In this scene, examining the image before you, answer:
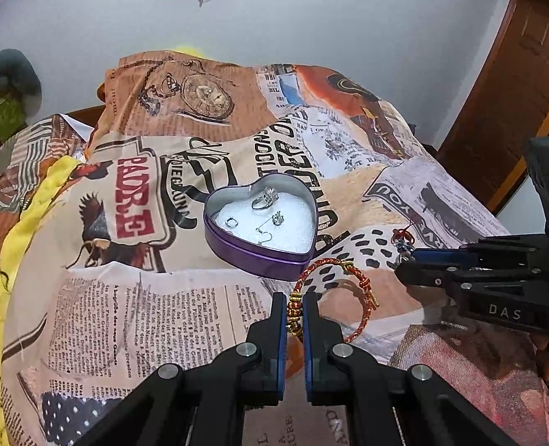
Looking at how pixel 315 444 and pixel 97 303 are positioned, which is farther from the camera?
pixel 97 303

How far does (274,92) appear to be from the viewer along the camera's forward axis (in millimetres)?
638

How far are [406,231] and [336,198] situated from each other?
89 mm

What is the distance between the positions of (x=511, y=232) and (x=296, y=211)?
1285 mm

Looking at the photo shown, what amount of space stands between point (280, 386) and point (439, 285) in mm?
138

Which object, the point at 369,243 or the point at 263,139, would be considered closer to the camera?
the point at 369,243

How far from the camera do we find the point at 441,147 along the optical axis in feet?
6.074

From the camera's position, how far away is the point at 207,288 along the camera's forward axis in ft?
0.615

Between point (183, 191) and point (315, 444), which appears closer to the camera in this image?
point (315, 444)

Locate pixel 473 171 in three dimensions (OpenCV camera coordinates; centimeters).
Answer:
(156.4, -44.2, 153.0)

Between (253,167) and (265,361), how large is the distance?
0.247m

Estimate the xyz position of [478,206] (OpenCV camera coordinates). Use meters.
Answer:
(0.335, -0.033, 0.321)

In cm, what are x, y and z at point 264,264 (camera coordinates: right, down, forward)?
(-0.8, 3.3, 19.9)

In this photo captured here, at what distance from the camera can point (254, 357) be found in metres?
0.075

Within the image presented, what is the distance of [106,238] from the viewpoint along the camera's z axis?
18.9 cm

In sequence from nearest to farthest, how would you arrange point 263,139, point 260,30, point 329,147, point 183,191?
point 183,191 < point 263,139 < point 329,147 < point 260,30

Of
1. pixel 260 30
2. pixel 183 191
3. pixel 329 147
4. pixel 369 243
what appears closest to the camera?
pixel 369 243

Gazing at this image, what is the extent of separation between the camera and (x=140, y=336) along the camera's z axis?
14.4cm

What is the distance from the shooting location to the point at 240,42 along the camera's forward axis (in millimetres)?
1081

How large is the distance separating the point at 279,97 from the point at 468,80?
1.966 metres

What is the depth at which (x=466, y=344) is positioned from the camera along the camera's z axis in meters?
0.122

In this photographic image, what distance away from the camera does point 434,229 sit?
0.238 m

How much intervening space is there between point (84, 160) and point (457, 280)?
0.636 metres
